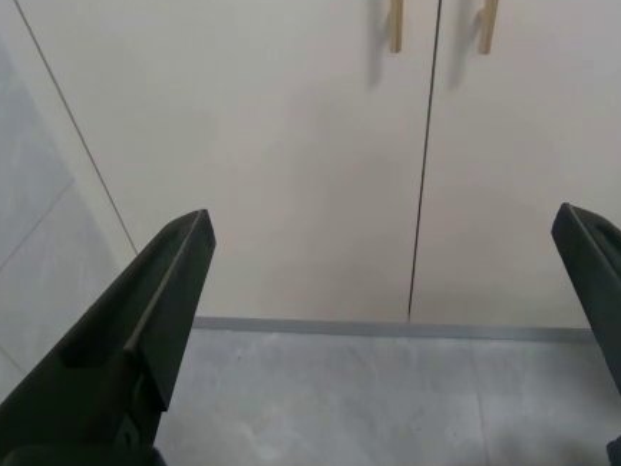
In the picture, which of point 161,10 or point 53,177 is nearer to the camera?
point 161,10

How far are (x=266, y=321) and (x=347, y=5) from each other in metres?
0.56

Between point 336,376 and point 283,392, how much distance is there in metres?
0.09

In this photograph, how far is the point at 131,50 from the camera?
0.46 m

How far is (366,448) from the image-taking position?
0.69m

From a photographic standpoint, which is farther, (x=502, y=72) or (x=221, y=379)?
(x=221, y=379)

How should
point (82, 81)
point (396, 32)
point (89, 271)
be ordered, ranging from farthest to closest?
1. point (89, 271)
2. point (82, 81)
3. point (396, 32)

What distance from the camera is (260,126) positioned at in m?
0.50

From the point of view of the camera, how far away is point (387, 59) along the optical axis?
42.9 centimetres

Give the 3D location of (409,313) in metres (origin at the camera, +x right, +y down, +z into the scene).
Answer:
(0.149, 0.122, 0.686)

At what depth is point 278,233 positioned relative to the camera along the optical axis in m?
0.60

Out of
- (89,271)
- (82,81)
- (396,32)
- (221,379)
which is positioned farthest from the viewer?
(221,379)

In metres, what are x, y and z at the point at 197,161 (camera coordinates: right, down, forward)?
(-0.128, -0.081, 0.538)

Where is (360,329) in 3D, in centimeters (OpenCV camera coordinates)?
(8.8, 17.0, 80.7)

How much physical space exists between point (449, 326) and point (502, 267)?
0.15 m

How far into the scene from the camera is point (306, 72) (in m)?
0.45

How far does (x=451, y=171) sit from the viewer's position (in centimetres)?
50.5

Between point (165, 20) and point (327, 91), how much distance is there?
15.9 centimetres

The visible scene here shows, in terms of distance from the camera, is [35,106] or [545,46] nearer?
[545,46]

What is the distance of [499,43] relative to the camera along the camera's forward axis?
0.40 meters

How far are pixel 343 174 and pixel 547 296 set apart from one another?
0.35 meters

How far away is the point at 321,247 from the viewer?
0.61 m

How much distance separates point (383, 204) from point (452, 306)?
0.719 feet
